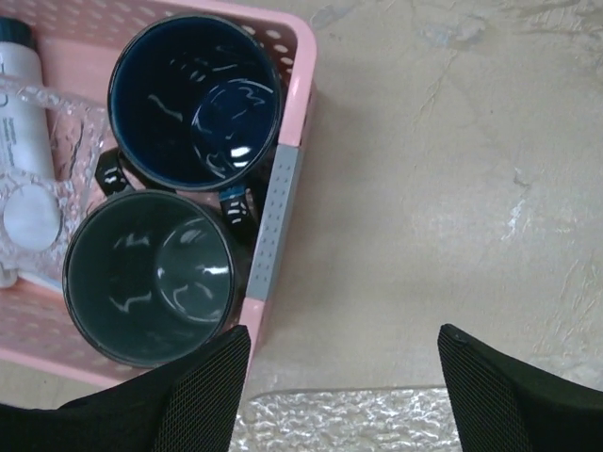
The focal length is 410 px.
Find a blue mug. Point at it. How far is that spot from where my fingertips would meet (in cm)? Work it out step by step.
Where the fingertips would meet: pixel (343, 332), depth ≈ 14.6 cm
Blue mug: pixel (196, 99), depth ≈ 26.5 cm
Forward = object depth - fingertip depth = 26.5 - 14.6 = 11.9 cm
Right of the fingertips ≈ -9.8 cm
Down from the fingertips ≈ -12.2 cm
Distance = sqrt(forward^2 + right^2 + down^2) = sqrt(11.9^2 + (-9.8)^2 + (-12.2)^2) = 19.7 cm
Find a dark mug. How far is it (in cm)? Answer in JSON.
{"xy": [151, 278], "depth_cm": 26.1}
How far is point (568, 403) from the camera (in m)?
0.07
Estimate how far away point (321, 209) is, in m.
0.29
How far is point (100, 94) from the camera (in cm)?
30.1
